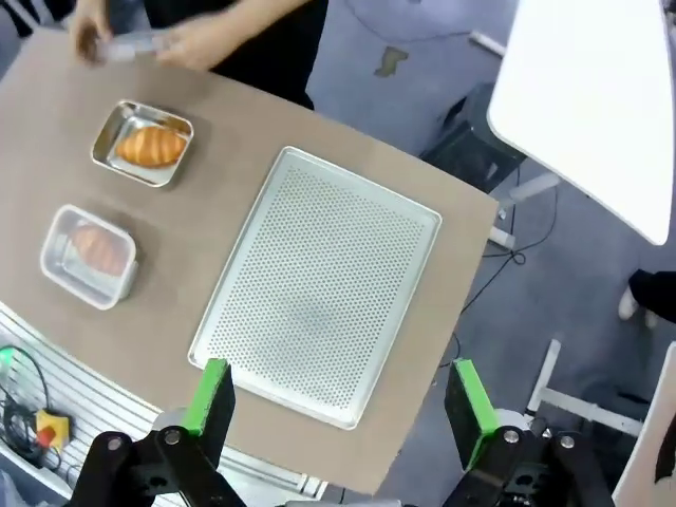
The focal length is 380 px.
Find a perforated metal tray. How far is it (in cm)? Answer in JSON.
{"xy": [308, 305], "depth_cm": 63.1}
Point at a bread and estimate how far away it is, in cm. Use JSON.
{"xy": [151, 147], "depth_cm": 58.1}
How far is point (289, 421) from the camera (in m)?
0.612
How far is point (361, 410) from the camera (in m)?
0.614
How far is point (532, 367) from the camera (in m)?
1.585
